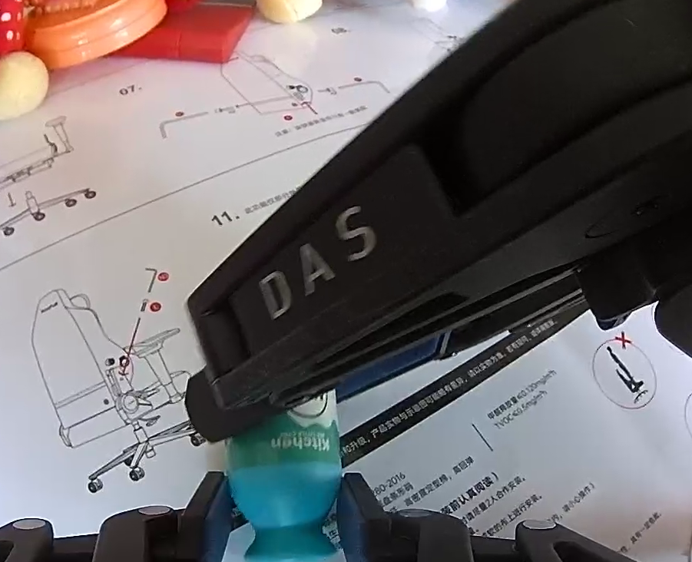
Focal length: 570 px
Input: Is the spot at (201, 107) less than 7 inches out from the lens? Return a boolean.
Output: False
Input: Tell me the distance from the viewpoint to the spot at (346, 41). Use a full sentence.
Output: The estimated depth of the spot at (346, 41) from the camera is 12.8 inches.
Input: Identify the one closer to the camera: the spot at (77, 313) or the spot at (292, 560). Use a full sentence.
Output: Between the spot at (77, 313) and the spot at (292, 560), the one that comes first in depth is the spot at (292, 560).
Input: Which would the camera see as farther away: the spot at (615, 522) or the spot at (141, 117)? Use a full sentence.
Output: Of the two, the spot at (615, 522) and the spot at (141, 117), the farther is the spot at (141, 117).
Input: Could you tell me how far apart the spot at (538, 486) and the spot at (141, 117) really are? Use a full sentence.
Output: The actual distance between the spot at (538, 486) and the spot at (141, 117) is close to 9.3 inches.
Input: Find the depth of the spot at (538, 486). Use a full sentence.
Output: The photo places the spot at (538, 486) at a depth of 6.9 inches.
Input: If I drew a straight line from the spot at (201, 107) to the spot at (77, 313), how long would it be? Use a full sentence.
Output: The distance of the spot at (201, 107) from the spot at (77, 313) is about 5.1 inches.
